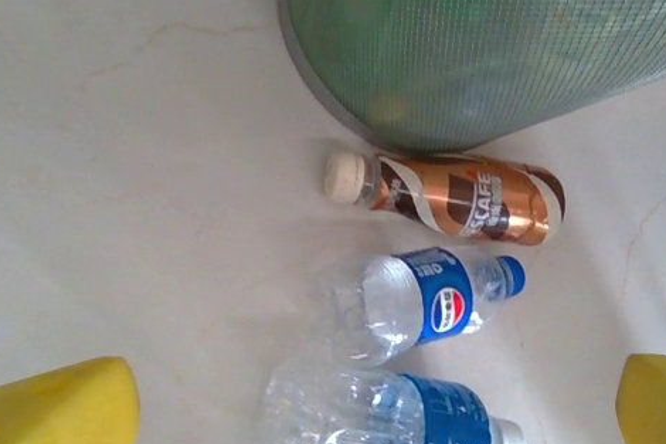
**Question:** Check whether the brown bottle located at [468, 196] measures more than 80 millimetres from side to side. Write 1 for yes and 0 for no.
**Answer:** 0

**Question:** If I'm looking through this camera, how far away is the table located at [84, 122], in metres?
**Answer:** 0.307 metres

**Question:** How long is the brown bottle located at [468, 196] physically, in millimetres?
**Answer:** 165 millimetres

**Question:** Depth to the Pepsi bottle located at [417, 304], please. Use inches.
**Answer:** 12.4 inches

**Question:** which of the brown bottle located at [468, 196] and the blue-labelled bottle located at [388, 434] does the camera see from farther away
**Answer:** the brown bottle

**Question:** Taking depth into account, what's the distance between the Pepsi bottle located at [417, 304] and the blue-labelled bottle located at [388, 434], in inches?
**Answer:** 2.7 inches

